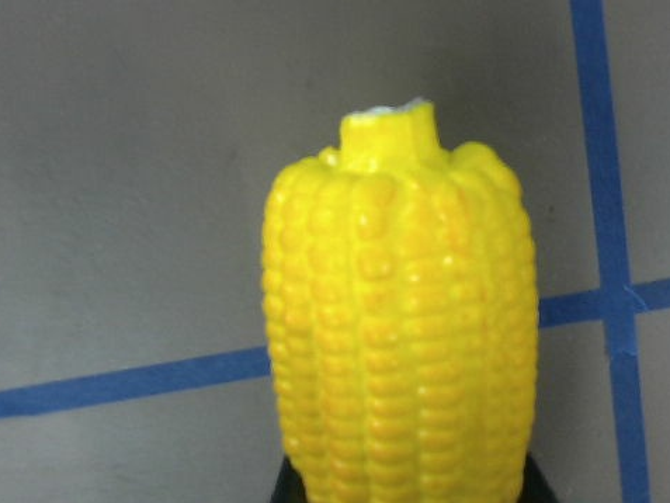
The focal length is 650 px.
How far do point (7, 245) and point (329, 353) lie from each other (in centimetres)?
14.0

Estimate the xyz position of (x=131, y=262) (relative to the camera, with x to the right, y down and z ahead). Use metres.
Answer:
(-0.063, 0.003, 0.205)

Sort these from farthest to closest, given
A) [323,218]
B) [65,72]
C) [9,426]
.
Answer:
[9,426] > [65,72] > [323,218]

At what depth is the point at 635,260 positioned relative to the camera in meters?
0.209

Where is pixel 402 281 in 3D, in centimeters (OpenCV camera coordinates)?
(1.0, 0.5, 10.1)

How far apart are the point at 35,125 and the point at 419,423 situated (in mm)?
152

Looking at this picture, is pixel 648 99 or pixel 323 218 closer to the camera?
pixel 323 218

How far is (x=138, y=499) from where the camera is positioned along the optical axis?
0.220 metres

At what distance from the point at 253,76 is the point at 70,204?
0.068m

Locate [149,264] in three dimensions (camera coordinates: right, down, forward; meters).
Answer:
(-0.058, 0.004, 0.205)

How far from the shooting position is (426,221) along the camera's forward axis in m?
0.101

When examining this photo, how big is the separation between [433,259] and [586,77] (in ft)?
0.419

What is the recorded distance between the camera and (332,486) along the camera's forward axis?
11.7 cm

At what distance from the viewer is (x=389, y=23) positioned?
0.193 m

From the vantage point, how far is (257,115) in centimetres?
19.8

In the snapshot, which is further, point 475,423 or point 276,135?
point 276,135

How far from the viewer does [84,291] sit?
207mm

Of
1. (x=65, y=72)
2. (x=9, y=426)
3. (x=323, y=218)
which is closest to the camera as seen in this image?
(x=323, y=218)

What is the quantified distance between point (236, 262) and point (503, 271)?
11.7cm

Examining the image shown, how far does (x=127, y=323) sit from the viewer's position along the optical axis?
20.9 cm

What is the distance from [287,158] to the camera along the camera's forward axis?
0.657 feet

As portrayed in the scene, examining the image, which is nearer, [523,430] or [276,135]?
[523,430]
